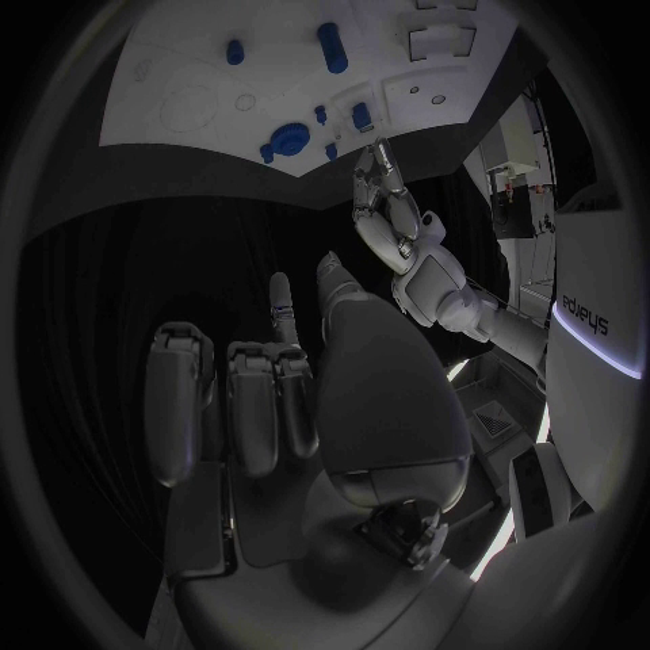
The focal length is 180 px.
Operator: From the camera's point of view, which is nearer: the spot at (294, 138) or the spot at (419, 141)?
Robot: spot at (294, 138)
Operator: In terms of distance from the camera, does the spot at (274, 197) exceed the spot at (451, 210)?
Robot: Nope
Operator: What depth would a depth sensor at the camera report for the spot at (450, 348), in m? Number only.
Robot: 1.156
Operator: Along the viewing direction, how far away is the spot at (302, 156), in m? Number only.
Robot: 0.299
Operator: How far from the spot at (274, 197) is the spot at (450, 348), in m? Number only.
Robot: 1.375
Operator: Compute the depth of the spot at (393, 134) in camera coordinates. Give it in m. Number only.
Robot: 0.260
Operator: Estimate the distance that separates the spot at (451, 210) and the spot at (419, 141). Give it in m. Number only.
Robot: 1.024
